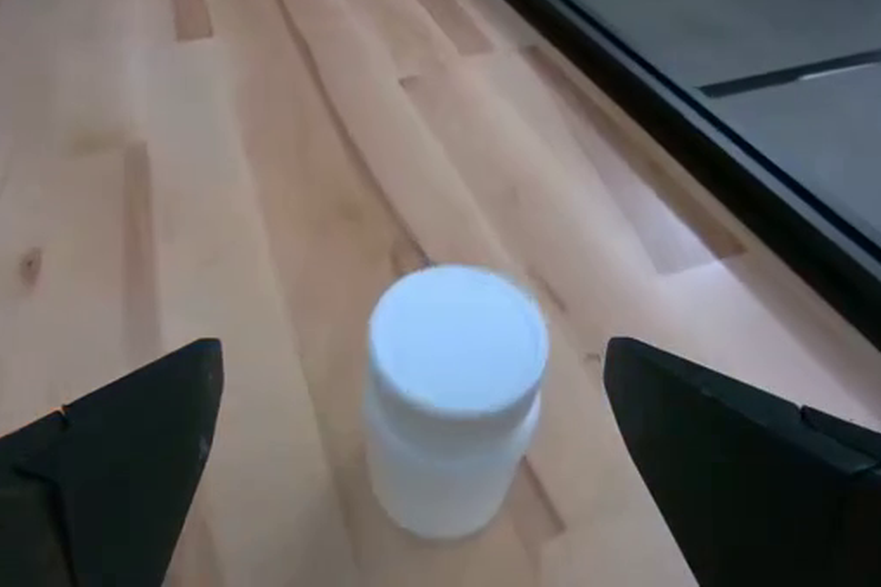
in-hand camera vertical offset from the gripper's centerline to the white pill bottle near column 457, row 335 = Up 0.6 centimeters.
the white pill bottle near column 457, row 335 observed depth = 11.1 centimeters.
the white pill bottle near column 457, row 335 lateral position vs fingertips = Right 0.6 centimeters.
